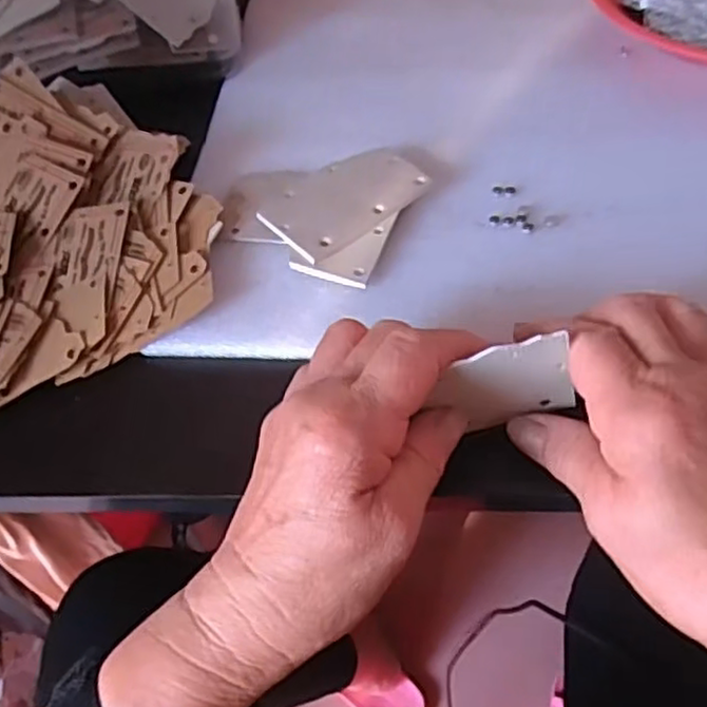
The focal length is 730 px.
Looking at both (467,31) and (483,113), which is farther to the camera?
(467,31)

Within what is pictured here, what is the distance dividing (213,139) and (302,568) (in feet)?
1.000

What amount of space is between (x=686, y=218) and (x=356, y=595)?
261 millimetres

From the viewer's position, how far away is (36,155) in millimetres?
414

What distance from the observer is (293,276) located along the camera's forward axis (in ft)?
1.239

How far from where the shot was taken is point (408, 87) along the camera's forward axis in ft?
1.552

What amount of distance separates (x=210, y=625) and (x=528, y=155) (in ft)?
1.002

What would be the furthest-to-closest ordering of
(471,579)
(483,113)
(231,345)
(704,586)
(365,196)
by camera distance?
(471,579) > (483,113) > (365,196) > (231,345) > (704,586)

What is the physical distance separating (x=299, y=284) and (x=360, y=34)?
239 millimetres

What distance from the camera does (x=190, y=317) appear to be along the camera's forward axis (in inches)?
14.24

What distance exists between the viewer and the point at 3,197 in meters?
0.411

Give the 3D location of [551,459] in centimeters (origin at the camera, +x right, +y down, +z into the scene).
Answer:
(7.9, 4.2, 29.1)

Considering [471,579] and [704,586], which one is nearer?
[704,586]

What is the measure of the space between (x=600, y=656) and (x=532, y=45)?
1.313 ft

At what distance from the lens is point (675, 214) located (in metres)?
0.378

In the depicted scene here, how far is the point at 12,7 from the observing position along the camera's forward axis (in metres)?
0.461

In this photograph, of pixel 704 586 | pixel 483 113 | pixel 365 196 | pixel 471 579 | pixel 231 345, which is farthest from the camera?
pixel 471 579

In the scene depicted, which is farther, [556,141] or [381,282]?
[556,141]

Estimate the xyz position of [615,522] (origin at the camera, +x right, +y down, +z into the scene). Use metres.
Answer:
(0.089, 0.058, 0.249)

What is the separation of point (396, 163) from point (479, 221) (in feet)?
0.193

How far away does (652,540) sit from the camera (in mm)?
241

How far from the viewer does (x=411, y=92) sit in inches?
18.47

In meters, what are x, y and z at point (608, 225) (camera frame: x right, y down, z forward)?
(0.132, -0.066, 0.379)
